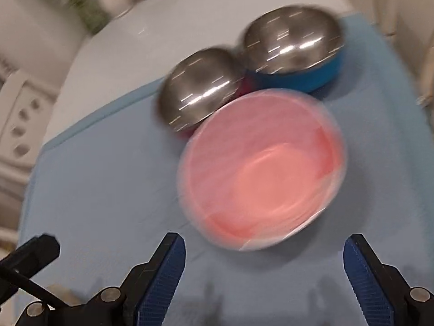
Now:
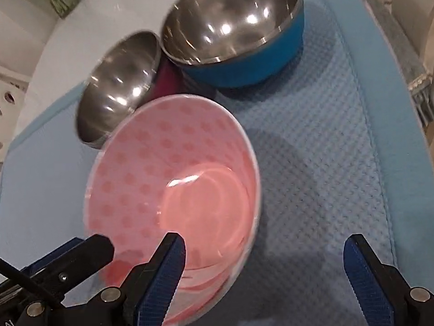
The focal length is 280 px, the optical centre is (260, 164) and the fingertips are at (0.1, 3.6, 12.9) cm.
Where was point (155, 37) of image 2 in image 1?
[227, 51]
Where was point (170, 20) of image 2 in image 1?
[244, 38]
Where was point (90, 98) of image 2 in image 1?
[171, 93]
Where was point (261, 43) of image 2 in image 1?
[312, 64]
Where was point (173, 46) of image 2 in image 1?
[249, 57]
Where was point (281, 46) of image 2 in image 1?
[326, 69]
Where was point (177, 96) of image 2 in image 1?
[265, 93]
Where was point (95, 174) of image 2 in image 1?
[191, 152]
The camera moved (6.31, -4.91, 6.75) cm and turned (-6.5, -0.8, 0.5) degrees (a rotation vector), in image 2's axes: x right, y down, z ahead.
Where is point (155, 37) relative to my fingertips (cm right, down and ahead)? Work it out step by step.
Same point in image 1: (227, 51)
Lens distortion: too large to triangulate
Depth ≈ 21.1 cm
Right of the camera ≈ -9.0 cm
Down from the camera ≈ -11.0 cm
From the fingertips = (right, down, depth) - fingertips = (-9.0, -11.0, 21.1) - (0.1, 3.6, 12.9) = (-9.1, -14.6, 8.2) cm
Between the fingers? no
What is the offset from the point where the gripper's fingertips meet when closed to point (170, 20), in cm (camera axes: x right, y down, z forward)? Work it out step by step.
Same point in image 1: (244, 38)
Lens distortion: too large to triangulate
Depth ≈ 21.0 cm
Right of the camera ≈ -7.8 cm
Down from the camera ≈ -12.5 cm
From the fingertips = (right, down, depth) - fingertips = (-7.8, -12.5, 21.0) - (0.1, 3.6, 12.9) = (-7.9, -16.1, 8.1) cm
Between the fingers? no
